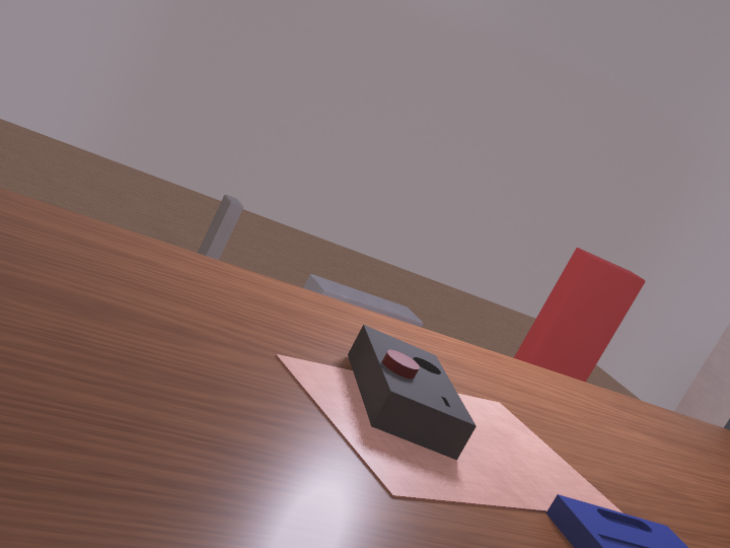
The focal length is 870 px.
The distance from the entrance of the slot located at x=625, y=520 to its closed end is 8 mm.
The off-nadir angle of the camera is 78 deg.
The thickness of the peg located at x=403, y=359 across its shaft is 42 mm.
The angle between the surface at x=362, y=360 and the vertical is 0 deg.
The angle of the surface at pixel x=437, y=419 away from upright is 0 deg.
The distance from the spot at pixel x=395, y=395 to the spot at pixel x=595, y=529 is 246 mm.
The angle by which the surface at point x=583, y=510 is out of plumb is 90 deg.
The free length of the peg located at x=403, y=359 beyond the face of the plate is 13 mm.
